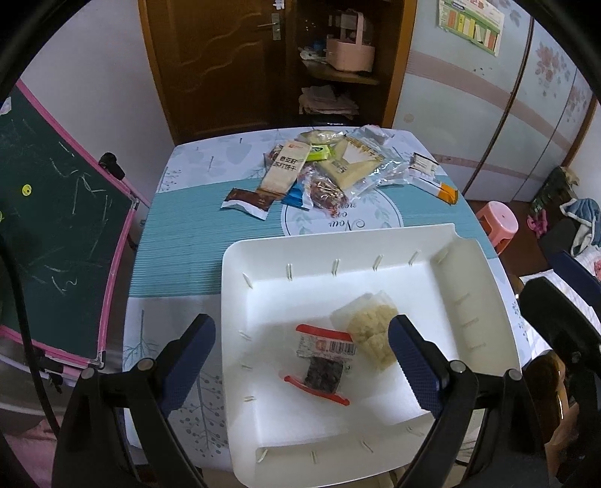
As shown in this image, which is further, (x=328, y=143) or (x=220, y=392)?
(x=328, y=143)

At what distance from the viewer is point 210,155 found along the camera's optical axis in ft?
1.523

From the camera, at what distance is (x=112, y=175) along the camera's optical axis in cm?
48.0

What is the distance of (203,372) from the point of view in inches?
9.43

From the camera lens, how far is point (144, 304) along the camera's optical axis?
0.927 feet

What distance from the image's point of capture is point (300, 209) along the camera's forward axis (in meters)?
0.373

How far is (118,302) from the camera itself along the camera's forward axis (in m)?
0.776

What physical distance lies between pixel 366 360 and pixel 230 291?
0.578 ft

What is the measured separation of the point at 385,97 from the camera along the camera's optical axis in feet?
2.466

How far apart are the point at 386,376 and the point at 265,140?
52.0 cm

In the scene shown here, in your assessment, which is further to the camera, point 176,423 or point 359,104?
point 359,104

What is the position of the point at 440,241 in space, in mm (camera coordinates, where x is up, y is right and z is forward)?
(18, 196, 278)

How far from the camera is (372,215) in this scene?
37.0cm

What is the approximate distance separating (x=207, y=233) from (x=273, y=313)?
171 mm

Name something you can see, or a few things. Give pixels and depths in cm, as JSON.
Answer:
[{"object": "orange-and-white packet", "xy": [436, 188], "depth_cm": 39.0}, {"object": "white tray", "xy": [470, 263], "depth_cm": 24.9}, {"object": "dark filling", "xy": [323, 364], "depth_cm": 23.4}]

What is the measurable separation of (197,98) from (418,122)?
1.332 m

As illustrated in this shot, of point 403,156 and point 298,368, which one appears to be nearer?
point 298,368

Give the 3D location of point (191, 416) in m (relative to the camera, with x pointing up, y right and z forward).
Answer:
(-0.197, -0.131, 0.207)
